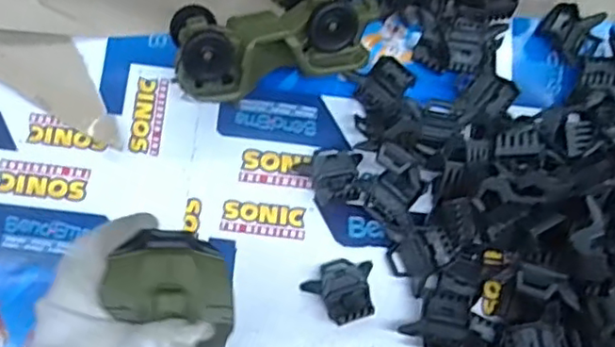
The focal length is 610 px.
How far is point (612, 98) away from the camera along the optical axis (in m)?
0.60

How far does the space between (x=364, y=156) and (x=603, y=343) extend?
0.25 meters

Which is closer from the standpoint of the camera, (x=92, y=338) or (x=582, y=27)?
(x=92, y=338)

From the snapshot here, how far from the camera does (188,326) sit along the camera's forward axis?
303 millimetres

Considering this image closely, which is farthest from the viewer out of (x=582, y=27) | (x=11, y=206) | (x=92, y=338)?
(x=582, y=27)

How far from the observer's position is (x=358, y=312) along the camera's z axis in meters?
0.54

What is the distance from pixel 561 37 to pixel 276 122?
302mm

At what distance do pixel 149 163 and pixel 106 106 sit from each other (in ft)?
0.23

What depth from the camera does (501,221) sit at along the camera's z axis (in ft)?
1.84

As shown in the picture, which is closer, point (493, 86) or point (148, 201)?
point (148, 201)

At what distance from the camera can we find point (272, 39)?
53.3cm

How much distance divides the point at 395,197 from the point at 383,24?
0.18 metres

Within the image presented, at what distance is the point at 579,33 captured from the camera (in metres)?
0.66

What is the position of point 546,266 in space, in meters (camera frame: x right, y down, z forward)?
(0.201, 0.081, 0.553)

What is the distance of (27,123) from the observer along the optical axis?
554 millimetres

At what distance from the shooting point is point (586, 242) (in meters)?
0.52

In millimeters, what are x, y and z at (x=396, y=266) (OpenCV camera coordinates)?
(78, 86, 572)

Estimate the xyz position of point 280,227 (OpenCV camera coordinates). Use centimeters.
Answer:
(-2.8, 5.1, 56.8)

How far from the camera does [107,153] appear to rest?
56.0 centimetres

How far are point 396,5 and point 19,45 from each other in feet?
1.24

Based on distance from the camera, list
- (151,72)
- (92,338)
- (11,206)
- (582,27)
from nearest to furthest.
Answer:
(92,338) < (11,206) < (151,72) < (582,27)

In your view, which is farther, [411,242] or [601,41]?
[601,41]

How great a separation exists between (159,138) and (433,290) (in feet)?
0.95
